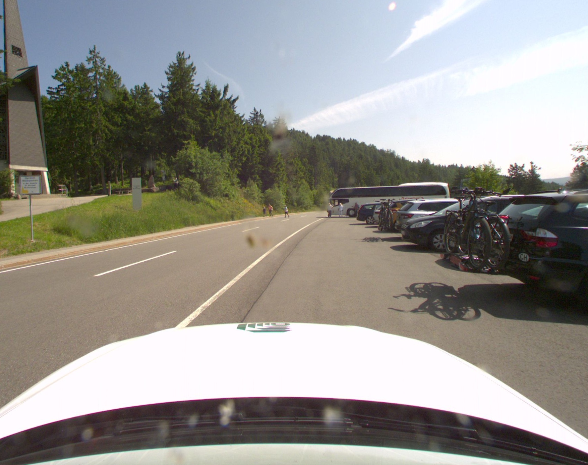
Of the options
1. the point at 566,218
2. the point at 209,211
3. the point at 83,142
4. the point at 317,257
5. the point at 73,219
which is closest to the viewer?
the point at 566,218

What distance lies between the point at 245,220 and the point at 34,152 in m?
22.9

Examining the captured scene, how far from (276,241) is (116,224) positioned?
33.8 feet

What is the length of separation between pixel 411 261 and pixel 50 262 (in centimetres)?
1047

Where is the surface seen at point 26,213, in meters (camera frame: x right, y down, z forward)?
(-16.51, -1.07, 18.26)

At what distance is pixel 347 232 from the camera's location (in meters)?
16.7

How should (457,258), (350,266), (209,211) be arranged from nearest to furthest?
1. (457,258)
2. (350,266)
3. (209,211)

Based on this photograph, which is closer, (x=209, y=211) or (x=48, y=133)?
(x=209, y=211)

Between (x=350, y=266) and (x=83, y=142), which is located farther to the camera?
(x=83, y=142)

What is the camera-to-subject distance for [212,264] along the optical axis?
833 cm

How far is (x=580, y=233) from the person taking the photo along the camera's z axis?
473 centimetres

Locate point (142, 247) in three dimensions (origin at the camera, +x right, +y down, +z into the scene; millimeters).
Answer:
(-6223, 624, 12772)

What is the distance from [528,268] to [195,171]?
109ft

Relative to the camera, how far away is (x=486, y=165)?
26.1 m

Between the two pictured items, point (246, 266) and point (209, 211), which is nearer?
point (246, 266)

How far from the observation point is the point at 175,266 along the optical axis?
820 centimetres

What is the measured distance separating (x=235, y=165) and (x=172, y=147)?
1185 centimetres

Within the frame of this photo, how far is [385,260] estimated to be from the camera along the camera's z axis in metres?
8.61

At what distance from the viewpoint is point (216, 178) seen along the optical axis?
36.2m

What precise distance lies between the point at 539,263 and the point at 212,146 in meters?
43.4

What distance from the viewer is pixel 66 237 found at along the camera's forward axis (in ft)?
46.6

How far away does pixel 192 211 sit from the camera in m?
28.7

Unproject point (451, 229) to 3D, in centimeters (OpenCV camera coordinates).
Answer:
(266, -8, 596)
